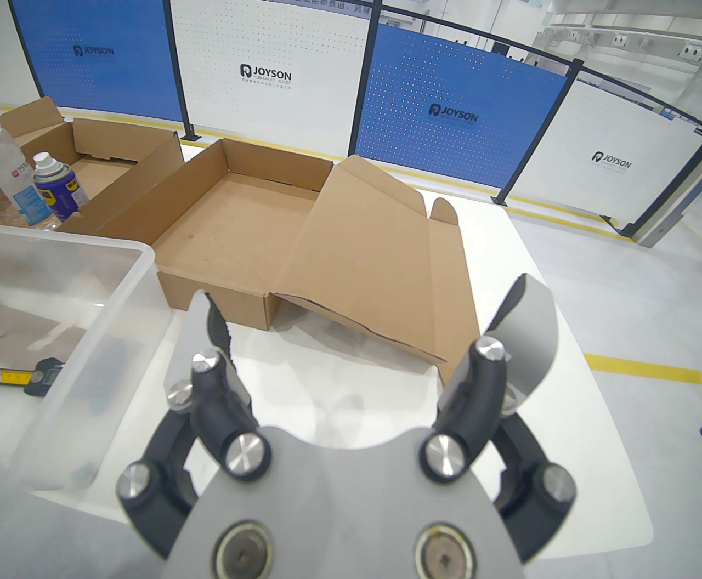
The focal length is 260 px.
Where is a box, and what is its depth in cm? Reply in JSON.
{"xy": [242, 226], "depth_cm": 41.3}
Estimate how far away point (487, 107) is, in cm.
198.0
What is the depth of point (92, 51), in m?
1.93
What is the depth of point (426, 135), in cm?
219.1
